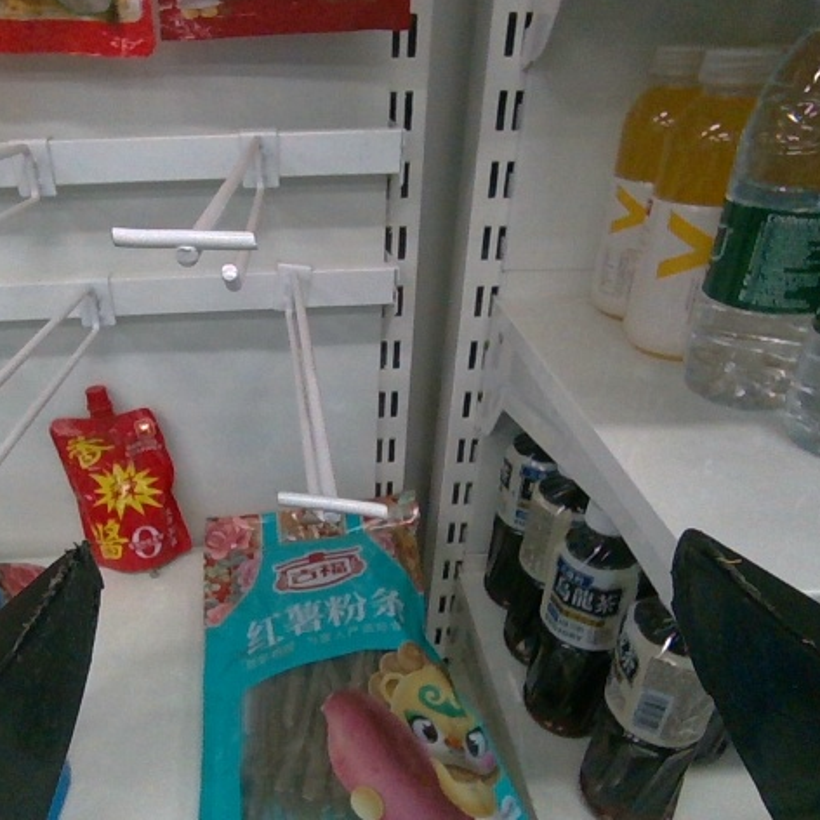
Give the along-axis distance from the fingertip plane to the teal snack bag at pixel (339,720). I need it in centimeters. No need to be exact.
21 cm
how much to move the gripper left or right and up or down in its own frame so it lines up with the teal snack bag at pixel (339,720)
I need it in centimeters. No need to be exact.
right: 1 cm, down: 32 cm
